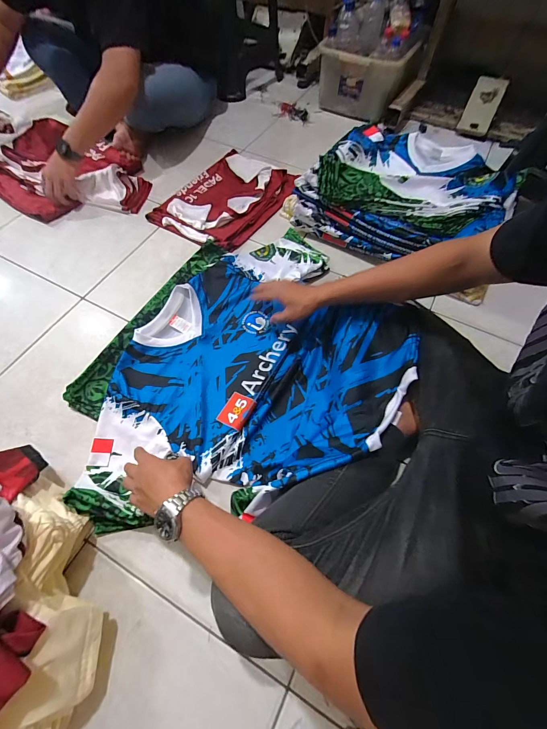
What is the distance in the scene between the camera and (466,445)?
0.447m

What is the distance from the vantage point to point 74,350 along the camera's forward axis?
2.268 ft

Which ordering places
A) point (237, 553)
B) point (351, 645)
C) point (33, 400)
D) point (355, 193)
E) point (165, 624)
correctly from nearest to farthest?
1. point (351, 645)
2. point (237, 553)
3. point (165, 624)
4. point (33, 400)
5. point (355, 193)

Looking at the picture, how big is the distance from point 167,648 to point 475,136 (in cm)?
156.8

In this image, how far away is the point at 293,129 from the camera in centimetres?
107.1

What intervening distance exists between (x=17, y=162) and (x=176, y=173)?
19.00 inches

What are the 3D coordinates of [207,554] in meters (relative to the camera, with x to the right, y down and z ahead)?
(-0.072, 0.210, 0.333)

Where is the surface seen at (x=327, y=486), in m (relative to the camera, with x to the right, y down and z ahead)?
(0.077, 0.175, 0.432)

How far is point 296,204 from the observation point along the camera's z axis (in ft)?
2.666

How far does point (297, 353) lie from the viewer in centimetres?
68.2

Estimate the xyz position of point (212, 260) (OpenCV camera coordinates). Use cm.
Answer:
(-16.4, -28.0, 81.3)

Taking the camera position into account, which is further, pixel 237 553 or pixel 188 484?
pixel 188 484

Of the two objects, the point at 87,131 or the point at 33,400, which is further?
the point at 87,131

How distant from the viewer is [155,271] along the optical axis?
817mm

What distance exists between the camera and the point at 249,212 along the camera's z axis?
898 mm

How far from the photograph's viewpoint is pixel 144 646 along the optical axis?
0.467 meters

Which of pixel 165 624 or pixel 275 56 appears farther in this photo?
pixel 275 56

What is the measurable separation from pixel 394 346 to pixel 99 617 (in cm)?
62.9

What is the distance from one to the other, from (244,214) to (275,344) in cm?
45.3

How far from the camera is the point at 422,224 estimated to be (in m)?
0.702

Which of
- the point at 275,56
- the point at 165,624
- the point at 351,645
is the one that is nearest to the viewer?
the point at 351,645

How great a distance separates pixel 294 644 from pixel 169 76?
1.276m

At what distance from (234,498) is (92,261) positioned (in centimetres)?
72.6
